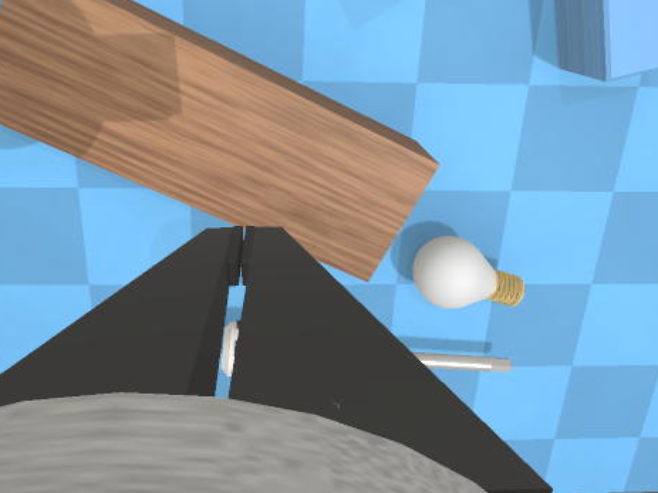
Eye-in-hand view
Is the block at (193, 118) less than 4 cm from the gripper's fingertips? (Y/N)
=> N
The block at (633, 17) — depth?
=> 18.2 cm
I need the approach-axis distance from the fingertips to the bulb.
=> 8.0 cm
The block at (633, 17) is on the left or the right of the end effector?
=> right
